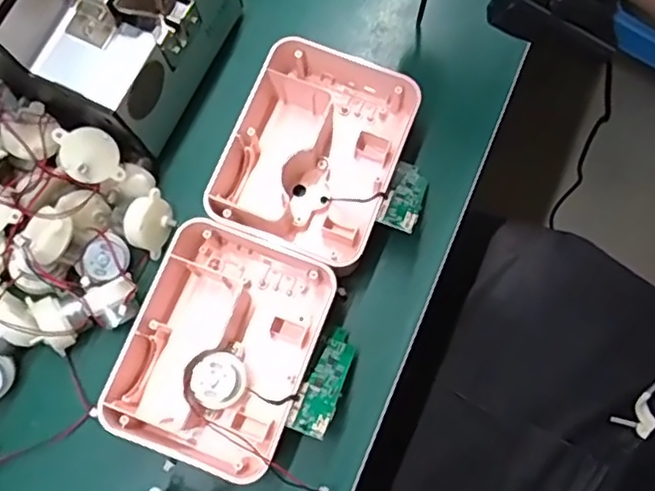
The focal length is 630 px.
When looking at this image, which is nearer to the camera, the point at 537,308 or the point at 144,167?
the point at 144,167

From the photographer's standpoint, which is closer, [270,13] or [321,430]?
[321,430]

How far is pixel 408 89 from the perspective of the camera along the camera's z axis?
0.391m

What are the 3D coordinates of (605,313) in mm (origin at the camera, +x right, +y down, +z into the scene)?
(228, 56, 509)

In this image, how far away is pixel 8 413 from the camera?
0.388 metres

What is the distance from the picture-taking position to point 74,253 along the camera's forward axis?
1.225ft

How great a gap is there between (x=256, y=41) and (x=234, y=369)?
8.87 inches

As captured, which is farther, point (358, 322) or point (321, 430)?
point (358, 322)

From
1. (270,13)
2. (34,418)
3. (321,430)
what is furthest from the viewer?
(270,13)

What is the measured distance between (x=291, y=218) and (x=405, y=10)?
0.171 m

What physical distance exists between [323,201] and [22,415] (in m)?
0.223

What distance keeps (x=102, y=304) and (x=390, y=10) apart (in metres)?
0.273

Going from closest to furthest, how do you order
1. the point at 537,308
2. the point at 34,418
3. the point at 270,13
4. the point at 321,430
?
the point at 321,430, the point at 34,418, the point at 270,13, the point at 537,308

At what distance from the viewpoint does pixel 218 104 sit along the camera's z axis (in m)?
0.430

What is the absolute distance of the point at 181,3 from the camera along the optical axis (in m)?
0.365

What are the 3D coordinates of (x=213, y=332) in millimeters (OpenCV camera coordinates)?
(-70, 54, 393)

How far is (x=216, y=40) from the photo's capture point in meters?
0.417

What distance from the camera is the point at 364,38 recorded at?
43.6 cm

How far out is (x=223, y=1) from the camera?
407 mm

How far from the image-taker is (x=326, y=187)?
0.407m

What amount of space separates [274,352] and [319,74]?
0.184m

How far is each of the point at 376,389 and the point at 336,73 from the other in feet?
0.676

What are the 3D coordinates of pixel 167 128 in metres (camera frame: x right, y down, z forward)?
(-0.102, -0.075, 0.408)
